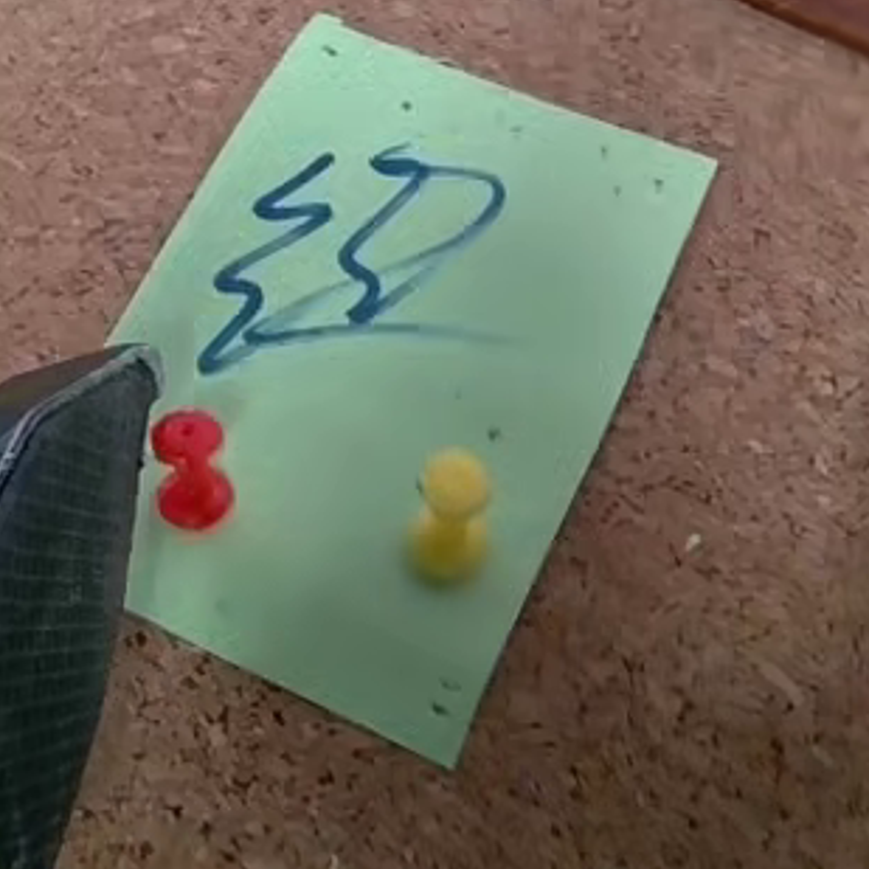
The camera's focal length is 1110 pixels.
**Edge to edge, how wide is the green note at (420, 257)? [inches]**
2 in.

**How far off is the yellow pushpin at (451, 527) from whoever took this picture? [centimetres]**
11 cm.

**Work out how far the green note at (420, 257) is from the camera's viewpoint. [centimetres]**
13 cm.

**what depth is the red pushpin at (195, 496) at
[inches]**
4 in.

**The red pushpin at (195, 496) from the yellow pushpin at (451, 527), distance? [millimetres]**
26 mm.

